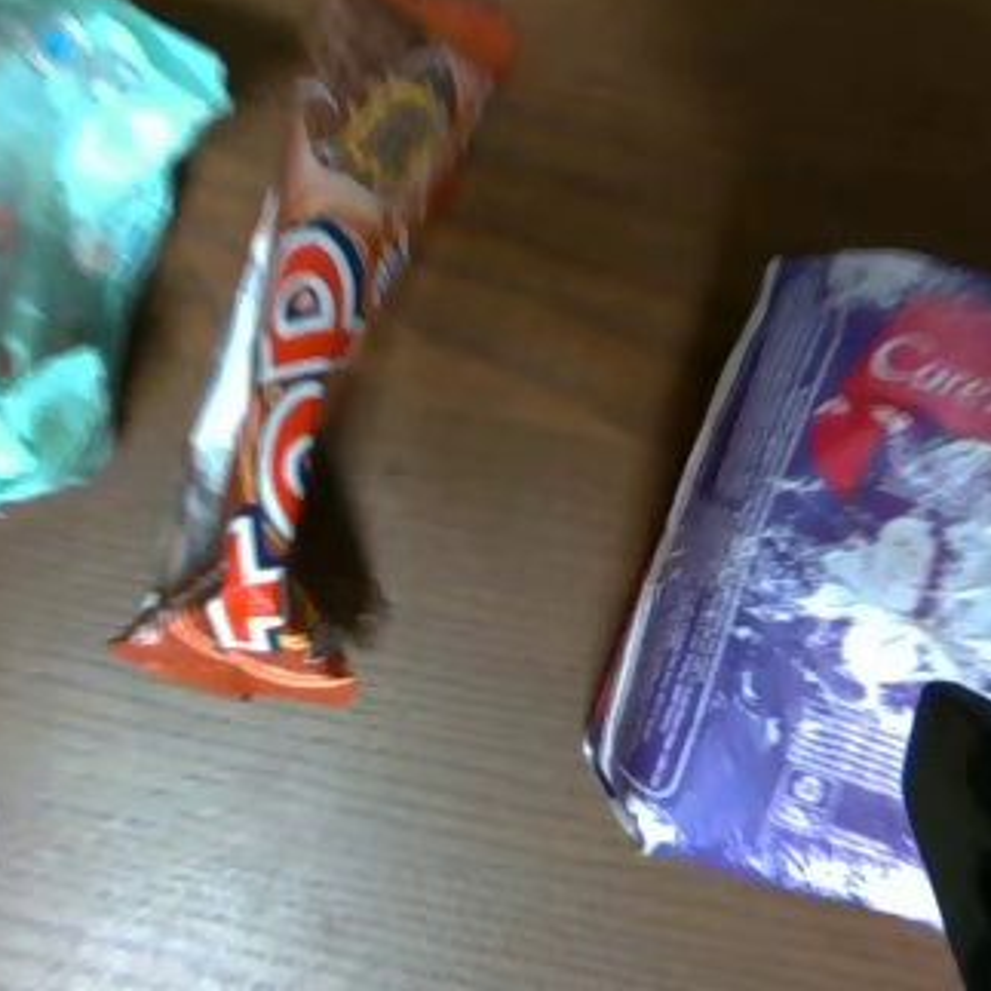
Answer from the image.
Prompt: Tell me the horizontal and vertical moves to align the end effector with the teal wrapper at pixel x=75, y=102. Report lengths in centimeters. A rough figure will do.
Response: 7 left, 5 up

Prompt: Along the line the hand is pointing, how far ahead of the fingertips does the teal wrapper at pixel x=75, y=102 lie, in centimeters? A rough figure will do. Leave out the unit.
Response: 13

